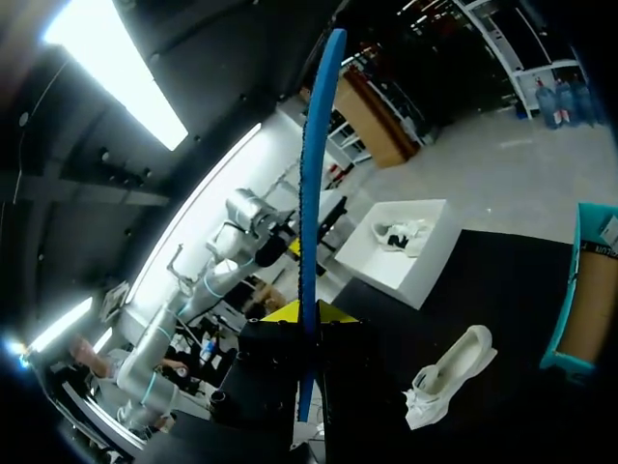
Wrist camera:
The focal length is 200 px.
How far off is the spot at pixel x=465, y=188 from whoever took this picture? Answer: 63 inches.
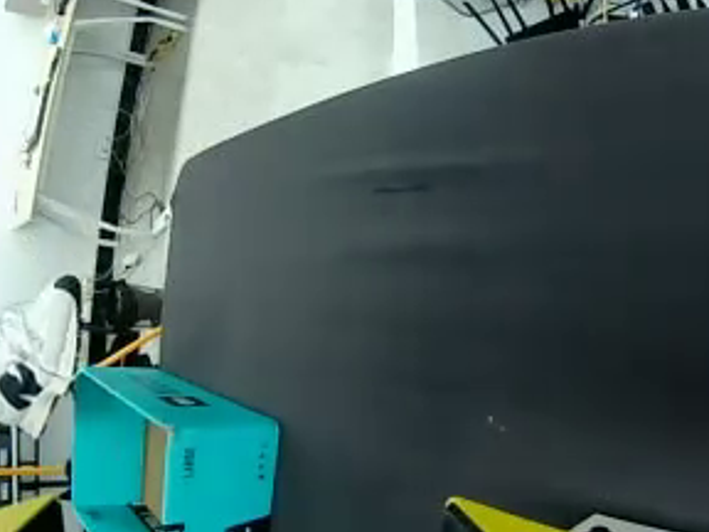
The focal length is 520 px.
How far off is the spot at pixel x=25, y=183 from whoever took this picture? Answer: 99 inches.
